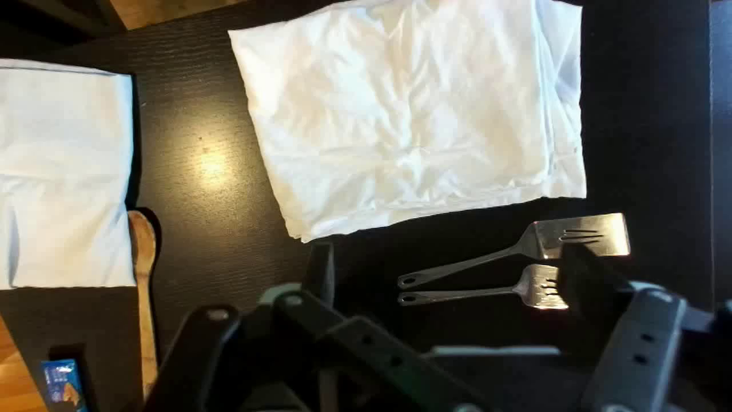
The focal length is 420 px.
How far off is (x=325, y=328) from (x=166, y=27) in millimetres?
503

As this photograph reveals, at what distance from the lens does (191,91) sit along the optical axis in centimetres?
50.2

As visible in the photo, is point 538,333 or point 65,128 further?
point 538,333

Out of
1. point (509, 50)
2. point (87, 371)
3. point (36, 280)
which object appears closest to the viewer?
point (509, 50)

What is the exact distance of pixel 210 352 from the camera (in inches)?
3.72

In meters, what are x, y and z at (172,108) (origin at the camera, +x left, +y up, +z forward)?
(0.236, 0.120, 0.508)

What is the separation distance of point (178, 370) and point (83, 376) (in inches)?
26.67

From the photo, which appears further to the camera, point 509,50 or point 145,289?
point 145,289

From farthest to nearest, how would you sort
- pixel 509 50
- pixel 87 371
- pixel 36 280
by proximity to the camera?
pixel 87 371
pixel 36 280
pixel 509 50

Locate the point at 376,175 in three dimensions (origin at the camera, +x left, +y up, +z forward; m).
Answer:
(-0.011, 0.038, 0.499)

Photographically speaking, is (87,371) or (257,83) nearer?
(257,83)

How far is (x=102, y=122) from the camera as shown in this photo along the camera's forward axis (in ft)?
1.62

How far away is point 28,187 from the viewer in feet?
1.64

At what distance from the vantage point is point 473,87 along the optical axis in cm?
48.7

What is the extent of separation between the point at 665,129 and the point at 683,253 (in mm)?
165

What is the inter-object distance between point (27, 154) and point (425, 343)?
1.797ft

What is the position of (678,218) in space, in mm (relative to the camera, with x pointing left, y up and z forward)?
(-389, -14, 526)

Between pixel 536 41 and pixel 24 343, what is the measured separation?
79.2cm

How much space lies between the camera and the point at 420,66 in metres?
0.48

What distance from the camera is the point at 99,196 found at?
509 millimetres

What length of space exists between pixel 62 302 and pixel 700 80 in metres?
0.86

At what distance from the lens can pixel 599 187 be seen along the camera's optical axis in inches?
20.41

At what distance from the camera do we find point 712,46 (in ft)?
1.55
